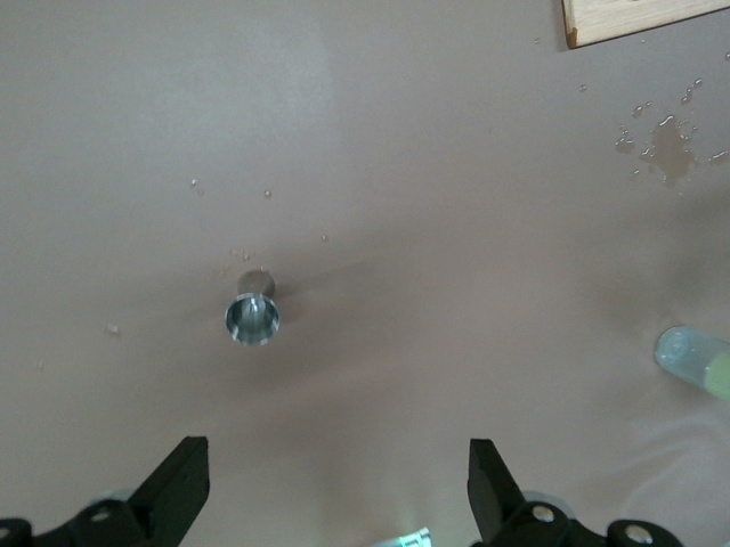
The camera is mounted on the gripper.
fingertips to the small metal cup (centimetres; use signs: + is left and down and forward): (+10, -1, +25)
